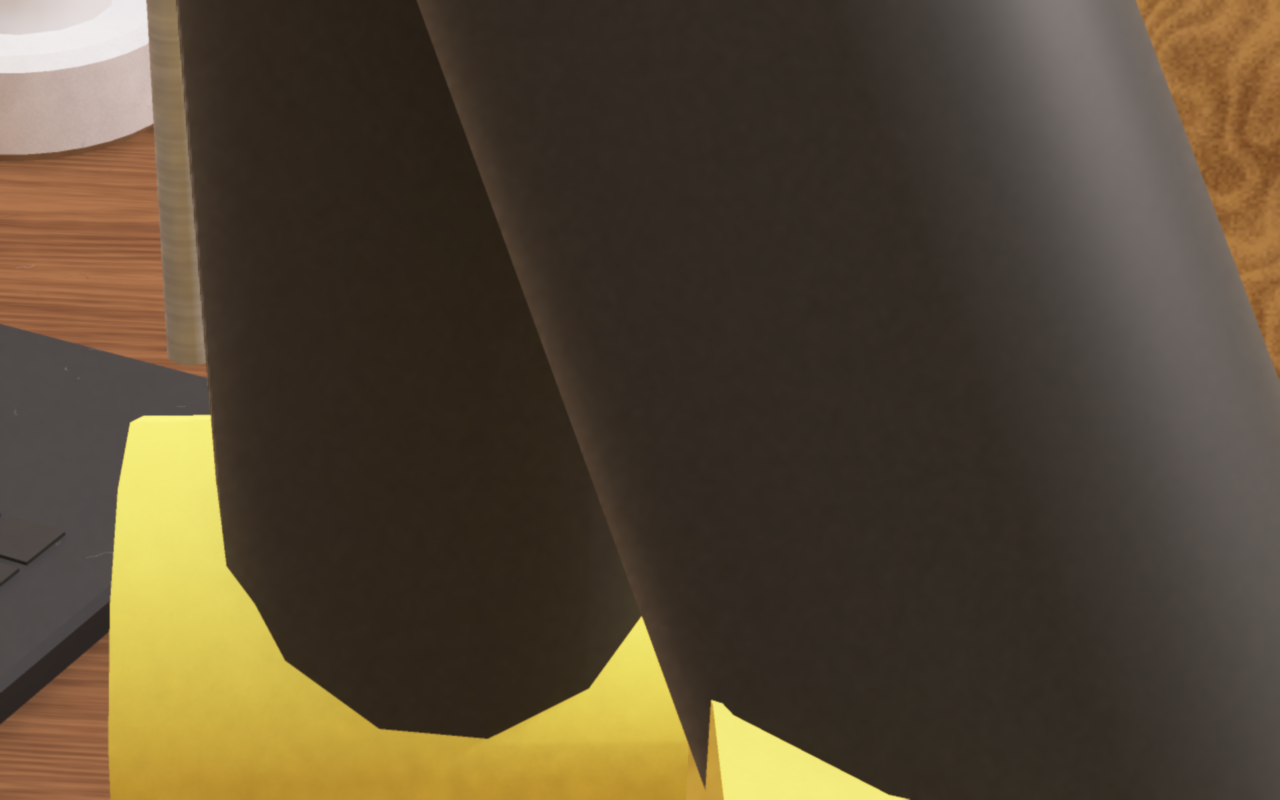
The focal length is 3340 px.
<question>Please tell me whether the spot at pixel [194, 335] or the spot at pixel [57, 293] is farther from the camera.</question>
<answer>the spot at pixel [57, 293]</answer>
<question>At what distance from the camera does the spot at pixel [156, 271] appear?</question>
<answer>96.5 cm</answer>
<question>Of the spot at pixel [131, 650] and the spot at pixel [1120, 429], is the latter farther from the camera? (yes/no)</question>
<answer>no</answer>
